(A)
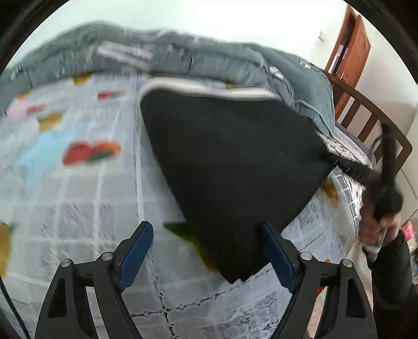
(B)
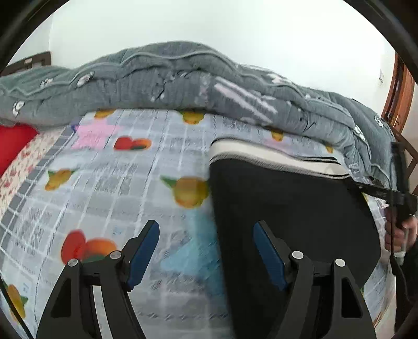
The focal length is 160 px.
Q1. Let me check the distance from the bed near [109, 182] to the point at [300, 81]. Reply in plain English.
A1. My estimate is 0.860 m.

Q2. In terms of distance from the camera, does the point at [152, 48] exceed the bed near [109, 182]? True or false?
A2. True

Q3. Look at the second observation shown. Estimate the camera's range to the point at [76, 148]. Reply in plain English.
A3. Its depth is about 0.264 m.

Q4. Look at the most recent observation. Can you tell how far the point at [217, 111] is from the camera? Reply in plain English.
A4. Depth: 0.390 m.

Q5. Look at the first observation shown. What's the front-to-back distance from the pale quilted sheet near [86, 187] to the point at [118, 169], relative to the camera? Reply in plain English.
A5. 0.027 m behind.

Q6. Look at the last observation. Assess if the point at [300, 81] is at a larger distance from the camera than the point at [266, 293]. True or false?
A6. True

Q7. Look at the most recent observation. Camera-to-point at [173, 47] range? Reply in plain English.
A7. The depth is 0.342 m.

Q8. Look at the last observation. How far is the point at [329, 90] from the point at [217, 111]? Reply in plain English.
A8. It comes to 0.730 m.

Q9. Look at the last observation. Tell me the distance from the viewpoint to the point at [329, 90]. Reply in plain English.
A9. It's 0.574 m away.

